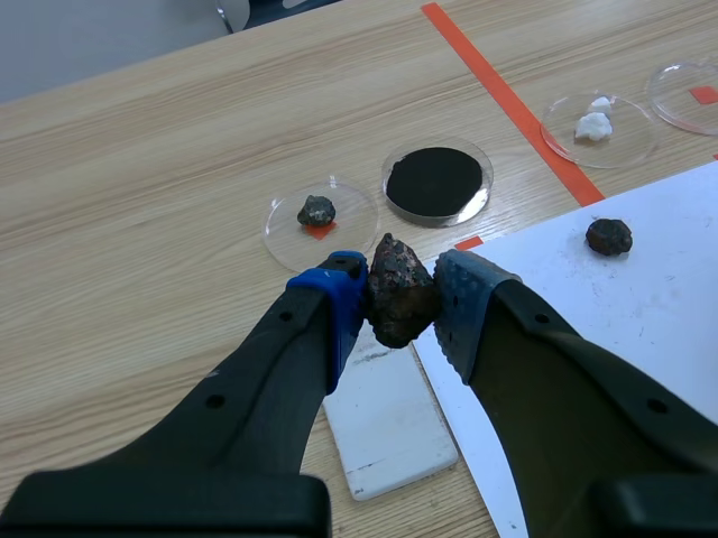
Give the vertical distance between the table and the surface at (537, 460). 16.0 centimeters
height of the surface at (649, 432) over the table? 19.4 centimeters
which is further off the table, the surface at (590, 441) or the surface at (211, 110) the surface at (590, 441)
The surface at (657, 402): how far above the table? 18.9 centimeters
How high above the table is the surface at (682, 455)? 19.7 centimeters
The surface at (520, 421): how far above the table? 15.9 centimeters
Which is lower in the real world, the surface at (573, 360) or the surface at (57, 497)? the surface at (573, 360)
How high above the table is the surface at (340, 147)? 0.0 centimeters
